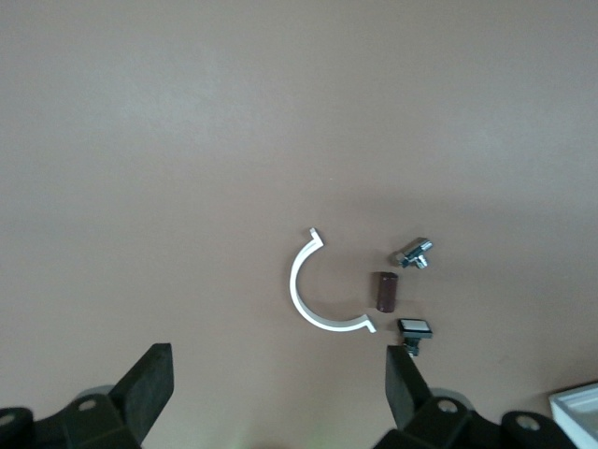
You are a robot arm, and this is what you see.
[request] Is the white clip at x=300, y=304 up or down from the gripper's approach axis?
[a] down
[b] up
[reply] [a]
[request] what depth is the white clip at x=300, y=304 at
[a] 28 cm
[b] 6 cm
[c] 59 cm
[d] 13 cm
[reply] [c]
